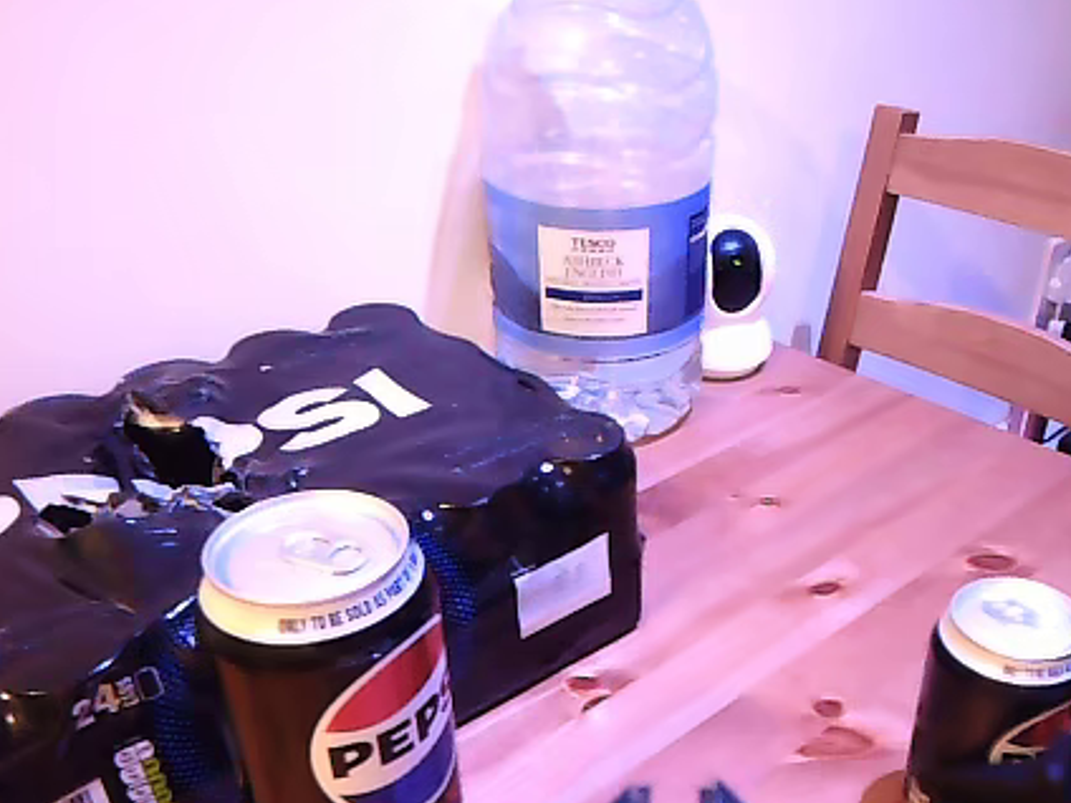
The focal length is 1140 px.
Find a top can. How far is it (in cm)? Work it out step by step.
Position in the image: (306, 569)
Edges: (199, 588), (415, 545)
Apparent span = √((415 − 199)² + (588 − 545)²) = 220 px
Actual span ≈ 5.6 cm
Depth = focal length × actual span ÷ apparent span = 1140 × 5.6 ÷ 220 = 29.0 cm
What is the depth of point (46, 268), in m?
0.617
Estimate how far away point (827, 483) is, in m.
0.783
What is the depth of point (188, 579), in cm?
48.1
